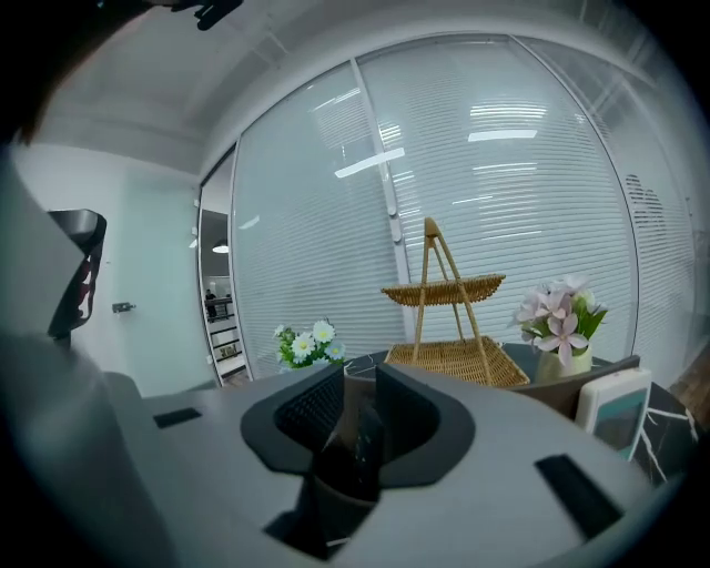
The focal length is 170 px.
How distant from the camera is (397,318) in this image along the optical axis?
0.590 meters

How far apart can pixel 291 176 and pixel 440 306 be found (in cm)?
91.4

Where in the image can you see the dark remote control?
[364,442]

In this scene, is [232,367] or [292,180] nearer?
[292,180]

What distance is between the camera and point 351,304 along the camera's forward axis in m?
0.659

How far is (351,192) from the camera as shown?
635 millimetres

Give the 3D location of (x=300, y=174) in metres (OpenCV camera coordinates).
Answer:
(-0.282, -0.534, 0.735)

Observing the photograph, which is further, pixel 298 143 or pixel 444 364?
pixel 298 143

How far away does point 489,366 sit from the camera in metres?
0.266

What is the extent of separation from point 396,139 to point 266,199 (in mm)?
737

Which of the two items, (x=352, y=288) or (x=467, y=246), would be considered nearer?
(x=467, y=246)

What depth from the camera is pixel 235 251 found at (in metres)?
0.972

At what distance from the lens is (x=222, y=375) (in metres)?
1.659

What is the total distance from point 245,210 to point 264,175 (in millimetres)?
252

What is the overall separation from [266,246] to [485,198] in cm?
99.9

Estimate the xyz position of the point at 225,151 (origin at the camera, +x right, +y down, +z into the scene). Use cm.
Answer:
(-125.6, -125.1, 112.1)

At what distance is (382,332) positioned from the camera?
614 millimetres

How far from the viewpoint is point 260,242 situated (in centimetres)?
86.2
